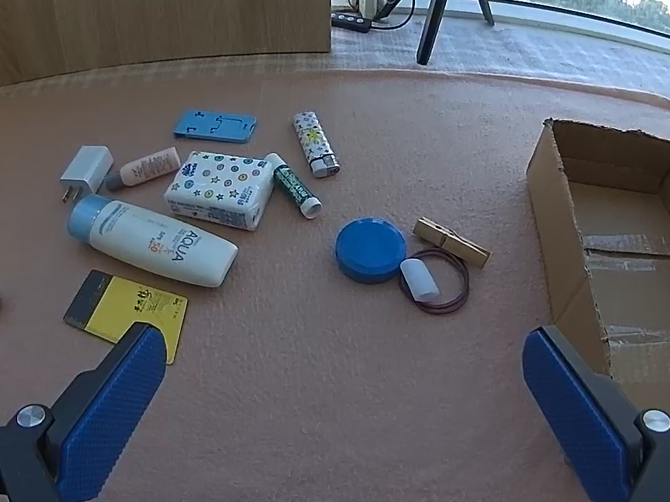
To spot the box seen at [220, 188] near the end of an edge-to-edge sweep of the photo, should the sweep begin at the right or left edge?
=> Right.
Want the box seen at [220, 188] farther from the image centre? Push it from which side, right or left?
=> Right.
